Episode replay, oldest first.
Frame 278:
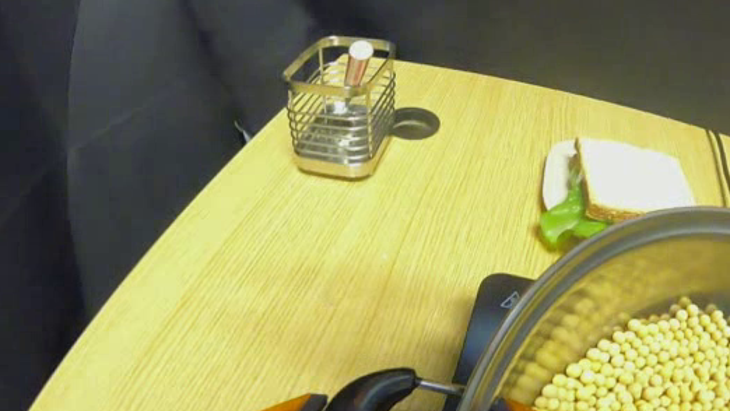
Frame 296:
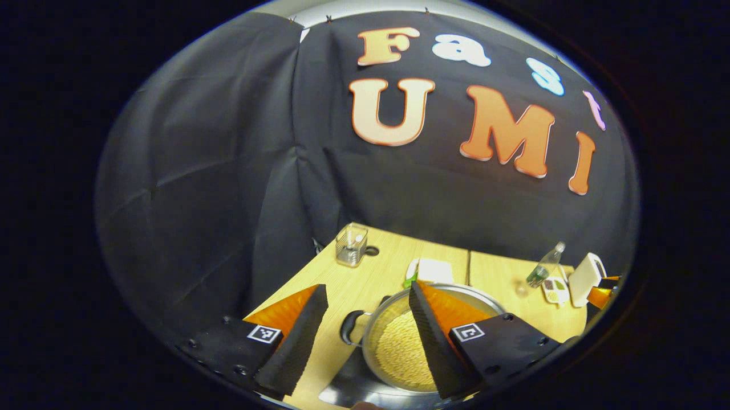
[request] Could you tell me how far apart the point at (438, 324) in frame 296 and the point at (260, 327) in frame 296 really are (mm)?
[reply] 95 millimeters
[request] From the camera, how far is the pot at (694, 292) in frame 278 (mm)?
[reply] 184 millimeters
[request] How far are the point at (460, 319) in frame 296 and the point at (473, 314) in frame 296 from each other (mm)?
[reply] 12 millimeters
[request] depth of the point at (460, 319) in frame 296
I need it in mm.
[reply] 75 millimeters
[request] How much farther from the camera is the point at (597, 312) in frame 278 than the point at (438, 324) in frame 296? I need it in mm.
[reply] 98 millimeters
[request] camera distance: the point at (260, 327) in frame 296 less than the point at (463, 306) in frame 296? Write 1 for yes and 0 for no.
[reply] 1
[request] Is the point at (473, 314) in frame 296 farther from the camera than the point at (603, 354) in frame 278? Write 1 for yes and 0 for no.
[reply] 0
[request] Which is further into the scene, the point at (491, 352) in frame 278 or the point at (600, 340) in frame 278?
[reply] the point at (600, 340) in frame 278
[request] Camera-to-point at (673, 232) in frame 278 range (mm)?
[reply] 166 millimeters
